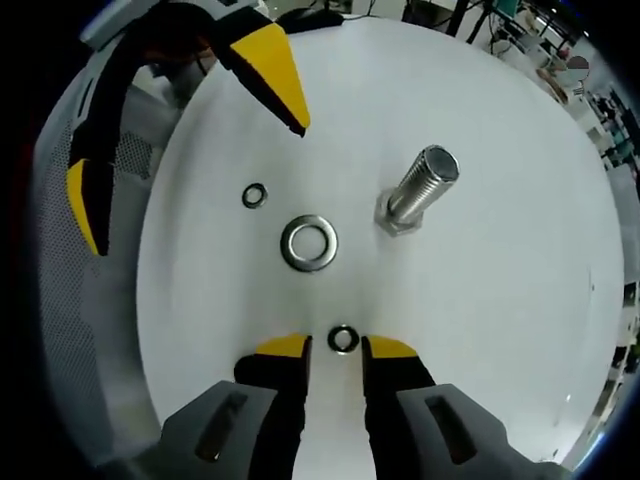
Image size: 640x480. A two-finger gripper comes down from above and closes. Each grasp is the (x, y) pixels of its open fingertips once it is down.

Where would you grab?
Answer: [[365, 156], [459, 236]]

